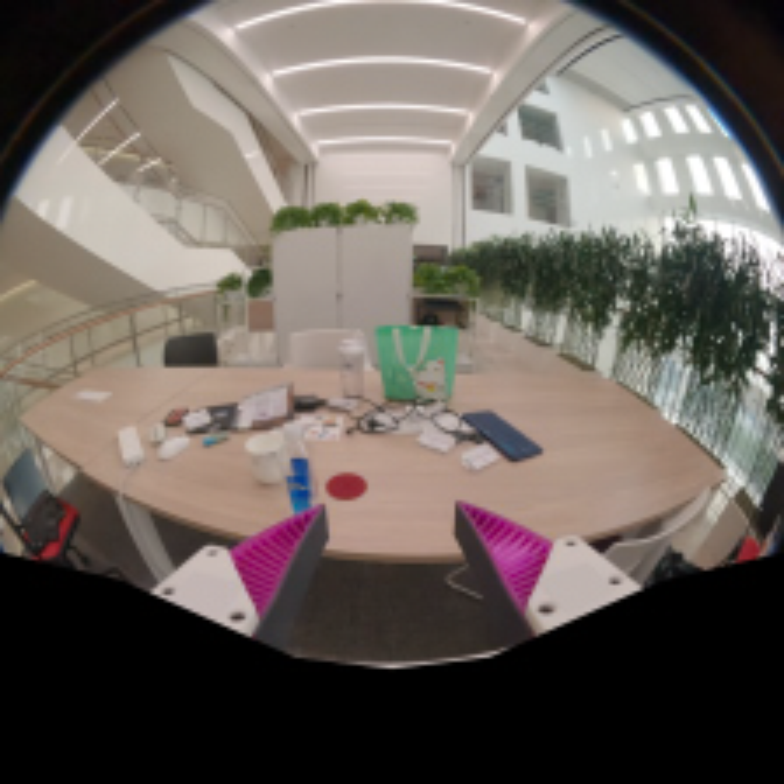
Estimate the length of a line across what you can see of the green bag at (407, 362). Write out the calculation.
Actual size ≈ 25.3 cm
Endpoints: (379, 362), (453, 362)
Size in pixels = 453 - 379 = 74 px
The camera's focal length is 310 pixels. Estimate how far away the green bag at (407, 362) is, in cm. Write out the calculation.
Distance = focal length × actual size / size in pixels = 310 × 25.3 / 74 = 106.0 cm
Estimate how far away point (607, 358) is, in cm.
266.1
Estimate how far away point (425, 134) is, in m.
5.340
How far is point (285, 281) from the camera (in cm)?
295.3
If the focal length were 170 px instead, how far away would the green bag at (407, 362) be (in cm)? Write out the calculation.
Distance = focal length × actual size / size in pixels = 170 × 25.3 / 74 = 58.1 cm
